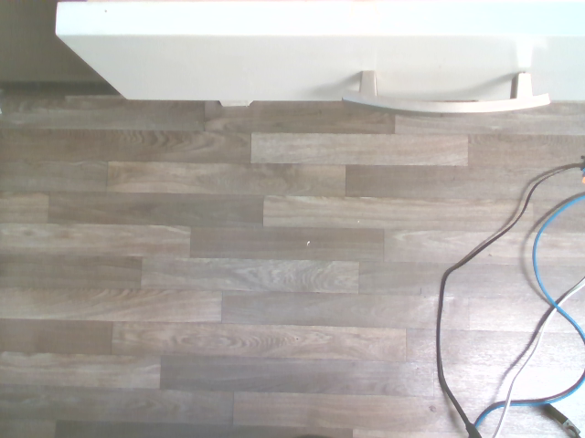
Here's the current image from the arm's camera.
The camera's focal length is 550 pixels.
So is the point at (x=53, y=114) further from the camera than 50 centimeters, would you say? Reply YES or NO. YES
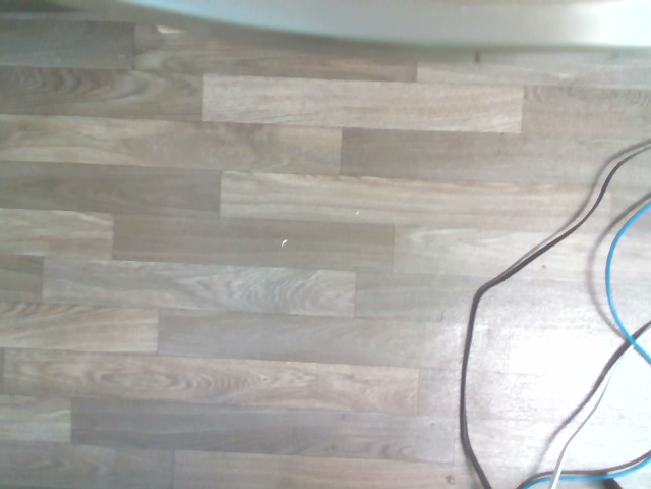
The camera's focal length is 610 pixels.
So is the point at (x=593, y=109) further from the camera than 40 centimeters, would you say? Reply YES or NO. YES
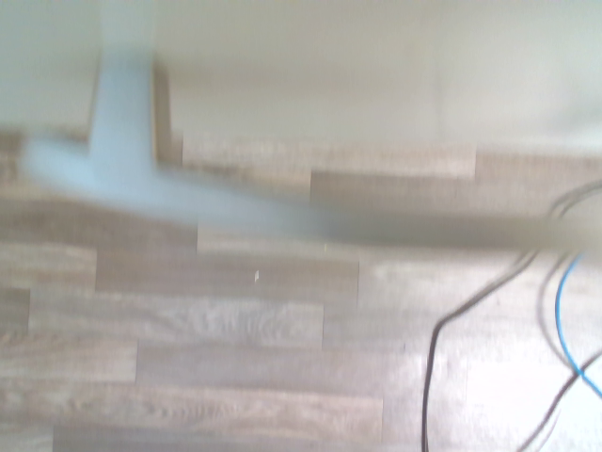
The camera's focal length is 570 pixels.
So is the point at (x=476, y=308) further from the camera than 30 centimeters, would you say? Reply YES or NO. YES
